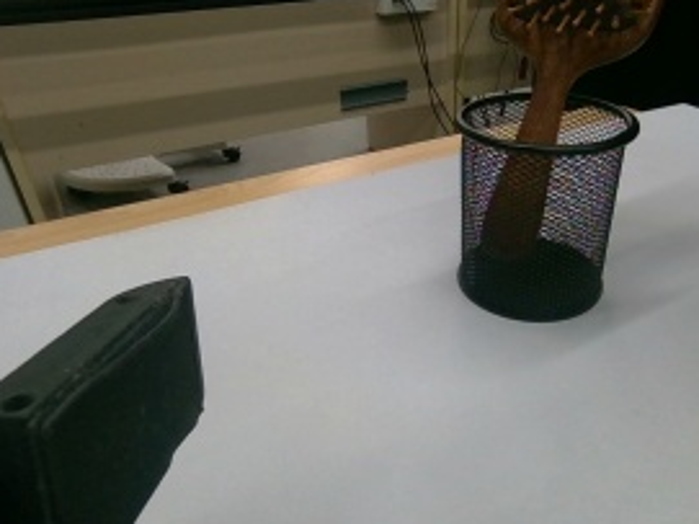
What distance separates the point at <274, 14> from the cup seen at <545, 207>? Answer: 126.3 centimetres.
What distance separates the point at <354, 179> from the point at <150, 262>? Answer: 17.5 centimetres.
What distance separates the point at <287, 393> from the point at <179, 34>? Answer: 123.3 centimetres.
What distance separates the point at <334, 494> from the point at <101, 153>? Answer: 132.2 centimetres.
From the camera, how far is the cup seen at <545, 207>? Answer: 25.8 centimetres.
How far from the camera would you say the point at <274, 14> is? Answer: 135.5 centimetres.
